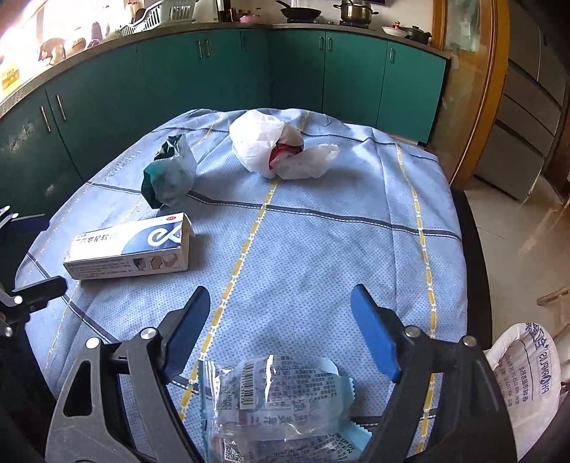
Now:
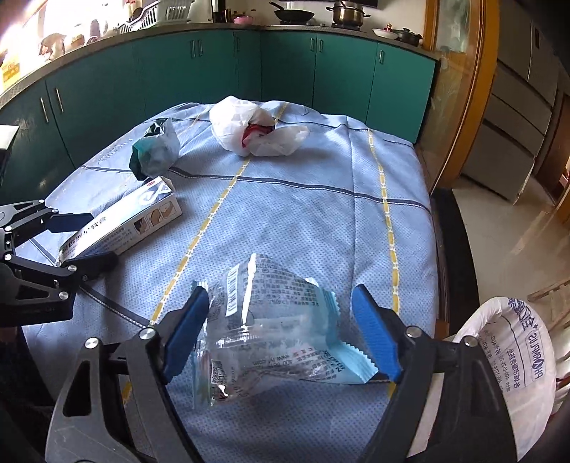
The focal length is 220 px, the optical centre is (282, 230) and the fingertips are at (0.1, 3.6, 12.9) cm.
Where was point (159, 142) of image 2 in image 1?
[175, 166]
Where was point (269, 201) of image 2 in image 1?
[305, 239]
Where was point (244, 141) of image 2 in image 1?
[272, 163]
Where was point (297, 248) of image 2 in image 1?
[340, 295]
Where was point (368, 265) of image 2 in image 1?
[408, 309]
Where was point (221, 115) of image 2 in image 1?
[244, 133]
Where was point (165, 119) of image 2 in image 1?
[177, 133]
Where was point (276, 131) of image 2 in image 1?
[306, 151]
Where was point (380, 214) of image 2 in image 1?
[417, 249]
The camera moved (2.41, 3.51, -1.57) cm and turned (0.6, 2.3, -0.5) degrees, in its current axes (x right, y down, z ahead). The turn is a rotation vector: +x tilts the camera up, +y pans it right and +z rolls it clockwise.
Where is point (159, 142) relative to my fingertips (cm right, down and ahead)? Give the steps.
Match in image 1: (175, 166)
Lens distortion: too large to triangulate
Depth ≈ 20.0 cm
Right of the camera ≈ -13.4 cm
Down from the camera ≈ -9.7 cm
From the fingertips = (right, down, depth) - fingertips = (-13.4, -9.7, 20.0) - (0.1, 3.6, 12.9) = (-13.5, -13.3, 7.1) cm
Would the fingertips close on that exact spot? no
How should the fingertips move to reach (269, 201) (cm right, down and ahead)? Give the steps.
Match in image 1: (305, 239)
Lens distortion: small
Corrected for the turn = (305, 239) rotated by (-0.6, -2.3, 0.5) degrees = (296, 241)
Disparity in y = 241 - 201 = 40 px
Pixels from centre = 241 - 230 = 11 px
Depth = (focal length · move down - pixels from centre · move ahead) / disparity = (220 · 3.51 - 11 · (-1.57)) / 40 = (772.2 - (-17.27)) / 40 = 789.47 / 40 = 19.7 cm
Right of the camera = (x - centre x) · depth / focal length = (269 - 282) · 19.7 / 220 = -1.2 cm
Down from the camera = (y - centre y) · depth / focal length = (201 - 230) · 19.7 / 220 = -2.6 cm
From the fingertips = (right, down, depth) - fingertips = (-1.2, -2.6, 19.7) - (0.1, 3.6, 12.9) = (-1.3, -6.2, 6.8) cm
Would the fingertips close on that exact spot? no
